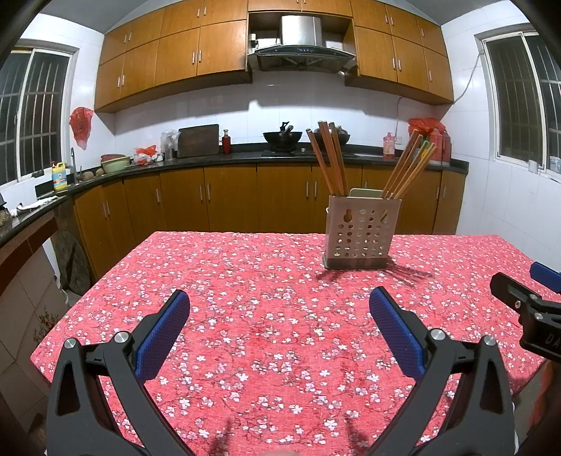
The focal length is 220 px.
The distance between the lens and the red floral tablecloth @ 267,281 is 37.0 centimeters.
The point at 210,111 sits 177.2 centimeters from the camera.
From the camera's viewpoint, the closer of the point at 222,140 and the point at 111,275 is the point at 111,275.
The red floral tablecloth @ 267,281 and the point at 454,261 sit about 44.4 centimeters from each other.
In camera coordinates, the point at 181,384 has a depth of 17.2 centimeters.
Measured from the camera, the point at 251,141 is 188.9 centimeters away.
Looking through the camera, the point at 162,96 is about 163.6 centimeters away.
